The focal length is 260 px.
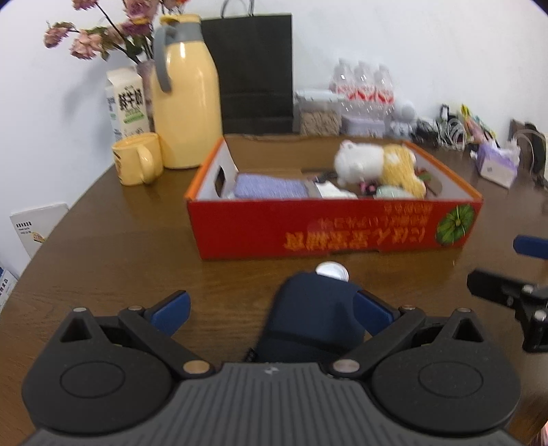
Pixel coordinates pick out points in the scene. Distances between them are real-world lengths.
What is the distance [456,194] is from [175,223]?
0.380 metres

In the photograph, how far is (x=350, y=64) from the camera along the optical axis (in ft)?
1.970

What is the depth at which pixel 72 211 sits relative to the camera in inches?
14.30

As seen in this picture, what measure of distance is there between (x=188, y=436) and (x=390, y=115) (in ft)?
2.733

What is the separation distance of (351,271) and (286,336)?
116mm

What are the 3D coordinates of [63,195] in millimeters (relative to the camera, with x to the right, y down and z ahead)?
(-780, -126, 715)

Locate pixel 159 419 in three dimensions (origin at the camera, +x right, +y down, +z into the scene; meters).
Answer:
(-0.023, 0.039, 0.038)

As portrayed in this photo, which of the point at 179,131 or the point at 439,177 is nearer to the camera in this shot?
the point at 439,177

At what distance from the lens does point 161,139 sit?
1.478 feet

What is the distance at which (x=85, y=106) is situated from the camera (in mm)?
570

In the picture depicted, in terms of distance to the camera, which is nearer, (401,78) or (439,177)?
(439,177)

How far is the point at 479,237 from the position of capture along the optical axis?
0.926 feet

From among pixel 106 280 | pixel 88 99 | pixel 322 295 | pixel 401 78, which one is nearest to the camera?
pixel 322 295

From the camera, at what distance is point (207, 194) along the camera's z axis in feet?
0.886

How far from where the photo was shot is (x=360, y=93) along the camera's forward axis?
2.029 feet

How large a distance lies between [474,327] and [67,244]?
1.432ft

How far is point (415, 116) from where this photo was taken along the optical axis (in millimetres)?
652

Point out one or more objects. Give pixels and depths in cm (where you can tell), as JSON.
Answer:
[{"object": "white round cap", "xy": [331, 270]}, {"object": "brown wooden table", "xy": [113, 254], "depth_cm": 27.1}]
